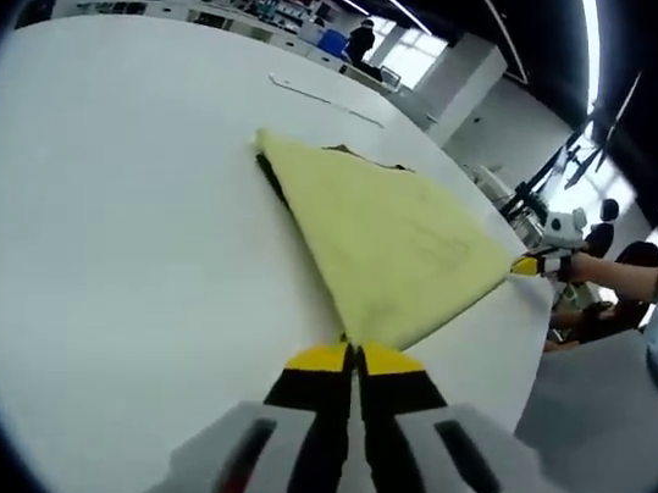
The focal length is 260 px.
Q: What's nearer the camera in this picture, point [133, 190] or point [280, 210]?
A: point [133, 190]
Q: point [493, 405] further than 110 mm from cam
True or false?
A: true
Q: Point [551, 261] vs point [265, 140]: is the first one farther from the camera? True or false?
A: true
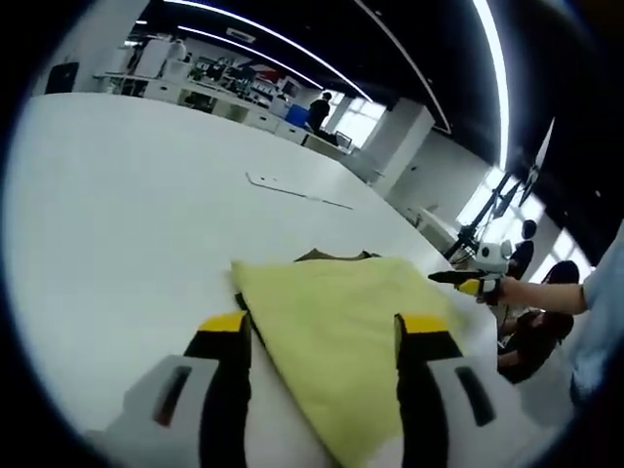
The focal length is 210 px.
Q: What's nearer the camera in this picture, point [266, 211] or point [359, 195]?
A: point [266, 211]
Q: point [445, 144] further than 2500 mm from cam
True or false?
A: true
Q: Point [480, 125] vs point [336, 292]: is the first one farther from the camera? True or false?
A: true
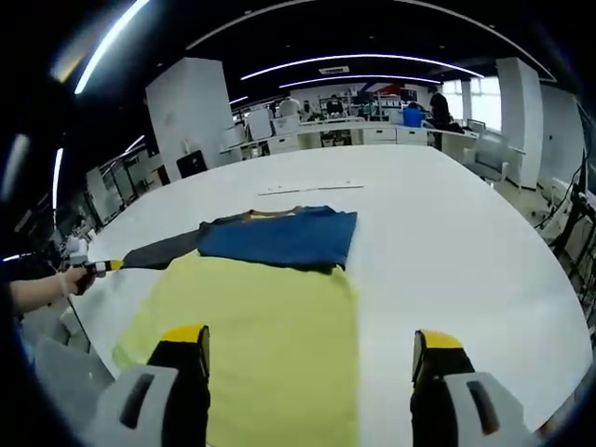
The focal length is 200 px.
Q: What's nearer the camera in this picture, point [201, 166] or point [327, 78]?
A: point [201, 166]
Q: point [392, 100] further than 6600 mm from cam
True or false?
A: false
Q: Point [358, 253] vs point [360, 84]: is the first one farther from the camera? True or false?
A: false
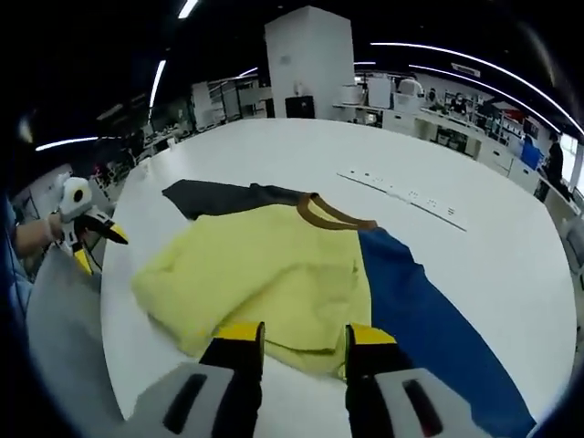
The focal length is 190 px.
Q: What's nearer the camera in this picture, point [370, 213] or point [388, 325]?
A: point [388, 325]
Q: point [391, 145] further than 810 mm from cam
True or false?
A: false
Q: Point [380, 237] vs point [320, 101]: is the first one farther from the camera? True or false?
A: false
